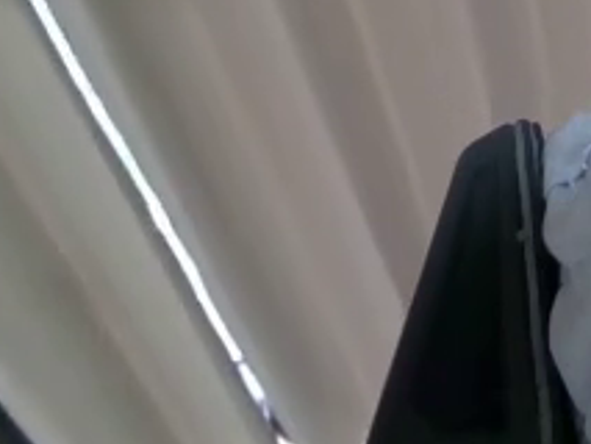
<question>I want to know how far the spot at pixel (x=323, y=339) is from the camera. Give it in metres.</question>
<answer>Roughly 1.212 m.</answer>
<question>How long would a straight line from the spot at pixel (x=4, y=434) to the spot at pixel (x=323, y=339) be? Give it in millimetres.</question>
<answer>Roughly 502 mm.</answer>
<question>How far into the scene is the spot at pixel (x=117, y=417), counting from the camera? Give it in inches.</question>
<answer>Roughly 48.0 in.</answer>
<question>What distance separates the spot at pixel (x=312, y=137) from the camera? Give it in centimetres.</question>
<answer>Roughly 99.6 cm.</answer>
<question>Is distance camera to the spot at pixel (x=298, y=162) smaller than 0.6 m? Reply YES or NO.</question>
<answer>NO.</answer>
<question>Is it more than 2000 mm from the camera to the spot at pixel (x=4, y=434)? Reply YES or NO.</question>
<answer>NO.</answer>
